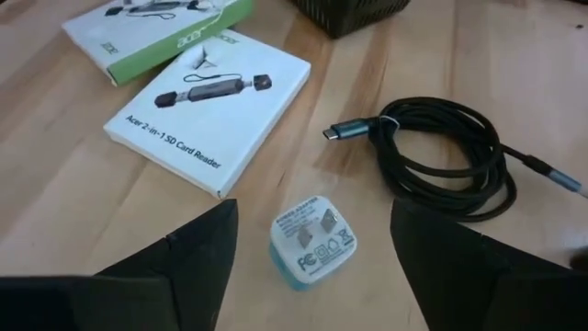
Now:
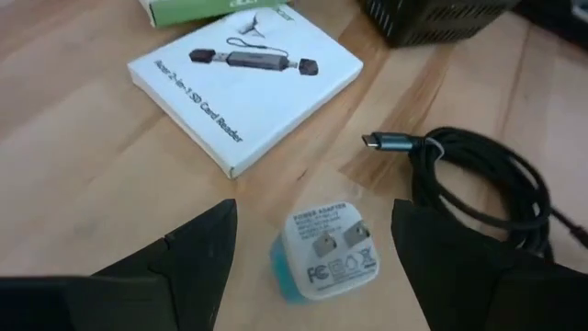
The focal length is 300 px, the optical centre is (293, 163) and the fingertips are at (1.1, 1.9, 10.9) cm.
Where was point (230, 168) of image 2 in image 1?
[217, 192]
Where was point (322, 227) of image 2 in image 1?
[301, 222]
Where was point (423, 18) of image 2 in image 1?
[353, 5]
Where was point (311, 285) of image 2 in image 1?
[304, 272]
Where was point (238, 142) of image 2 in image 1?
[218, 168]
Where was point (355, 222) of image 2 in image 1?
[324, 211]
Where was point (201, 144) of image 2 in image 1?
[187, 178]
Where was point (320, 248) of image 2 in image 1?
[304, 240]
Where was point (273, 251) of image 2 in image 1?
[272, 252]
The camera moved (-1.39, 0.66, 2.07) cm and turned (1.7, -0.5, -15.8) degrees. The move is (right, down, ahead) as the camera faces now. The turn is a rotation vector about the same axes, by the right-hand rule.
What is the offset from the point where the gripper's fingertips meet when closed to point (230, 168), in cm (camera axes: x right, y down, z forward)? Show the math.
Same point in image 1: (217, 192)
Lens distortion: small
With the camera's turn undone = (217, 192) rotated by (-1.7, 0.5, 15.8) degrees = (213, 179)
Disparity in x = 213 - 230 = -17 px
Pixels from centre = 213 - 293 = -80 px
Depth = (focal length * move right - pixels from centre * move ahead) / disparity = (300 * (-1.39) - (-80) * 2.07) / (-17) = (-417 - (-165.6)) / (-17) = -251.4 / (-17) = 14.8 cm
Right of the camera = (x - centre x) * depth / focal length = (230 - 293) * 14.8 / 300 = -3.1 cm
Down from the camera = (y - centre y) * depth / focal length = (168 - 163) * 14.8 / 300 = 0.2 cm
From the fingertips = (right, down, depth) - fingertips = (-3.1, 0.2, 14.8) - (1.1, 1.9, 10.9) = (-4.2, -1.7, 3.9) cm
Would the fingertips close on that exact spot? no
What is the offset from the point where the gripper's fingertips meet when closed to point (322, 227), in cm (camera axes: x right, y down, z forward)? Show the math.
Same point in image 1: (301, 222)
Lens distortion: small
With the camera's turn undone = (301, 222) rotated by (-1.7, 0.5, 15.8) degrees = (286, 232)
Disparity in x = 286 - 322 = -36 px
Pixels from centre = 286 - 293 = -7 px
Depth = (focal length * move right - pixels from centre * move ahead) / disparity = (300 * (-1.39) - (-7) * 2.07) / (-36) = (-417 - (-14.49)) / (-36) = -402.51 / (-36) = 11.2 cm
Right of the camera = (x - centre x) * depth / focal length = (322 - 293) * 11.2 / 300 = 1.1 cm
Down from the camera = (y - centre y) * depth / focal length = (227 - 163) * 11.2 / 300 = 2.4 cm
From the fingertips = (right, down, depth) - fingertips = (1.1, 2.4, 11.2) - (1.1, 1.9, 10.9) = (0.0, 0.5, 0.3) cm
Would the fingertips close on that exact spot? yes
